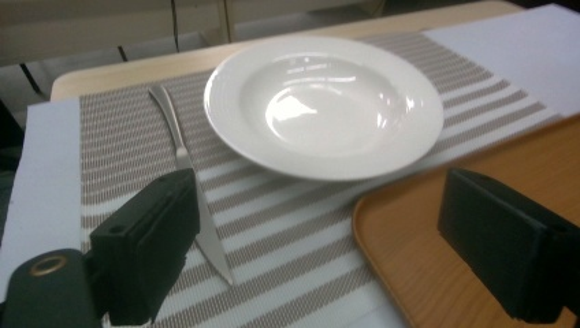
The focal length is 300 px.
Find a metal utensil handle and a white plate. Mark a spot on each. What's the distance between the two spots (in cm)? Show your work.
Metal utensil handle: pixel (157, 92), depth ≈ 30.9 cm
White plate: pixel (323, 107), depth ≈ 29.7 cm
Offset in the image plane ≈ 17.2 cm
Depth offset = 30.9 - 29.7 = 1.2 cm
Distance = sqrt(offset in the image plane^2 + depth offset^2) = sqrt(17.2^2 + 1.2^2) = 17.2 cm
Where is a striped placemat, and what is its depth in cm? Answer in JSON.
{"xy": [307, 286], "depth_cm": 18.5}
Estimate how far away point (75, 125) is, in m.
0.276
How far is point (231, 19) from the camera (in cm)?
133.0
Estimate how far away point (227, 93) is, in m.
0.266
